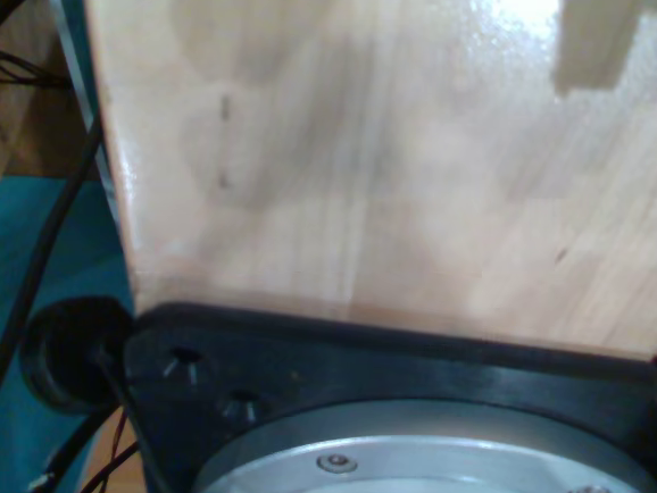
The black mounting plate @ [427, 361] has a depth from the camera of 12.7 cm.
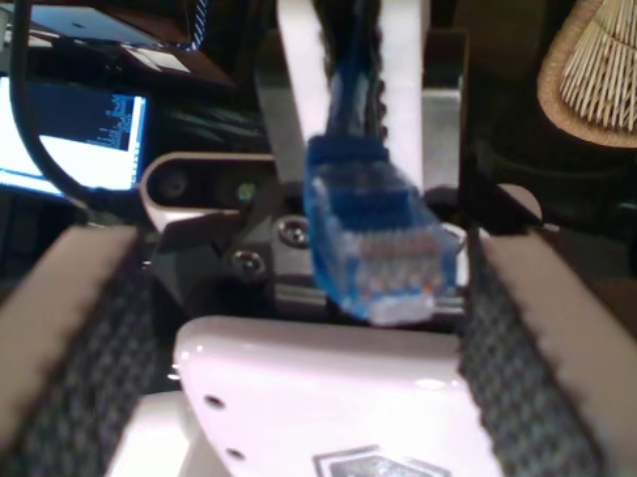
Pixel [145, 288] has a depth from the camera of 12.0 cm.
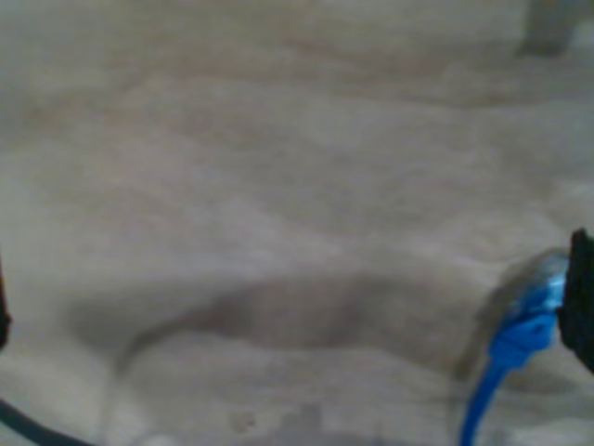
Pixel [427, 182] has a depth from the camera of 18.7 cm.
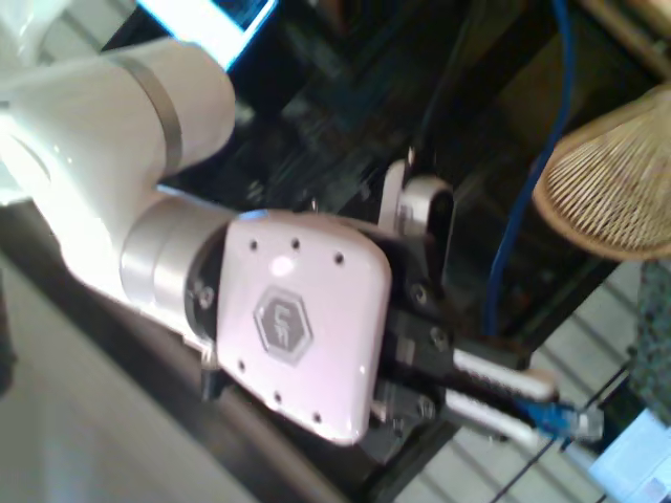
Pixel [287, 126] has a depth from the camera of 236.0 cm.
